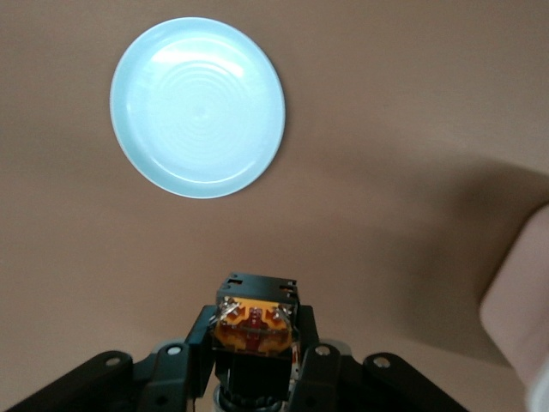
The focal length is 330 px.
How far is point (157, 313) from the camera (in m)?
0.444
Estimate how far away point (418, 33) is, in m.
0.339
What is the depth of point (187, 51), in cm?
33.8
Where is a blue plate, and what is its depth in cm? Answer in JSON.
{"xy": [197, 98], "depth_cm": 35.4}
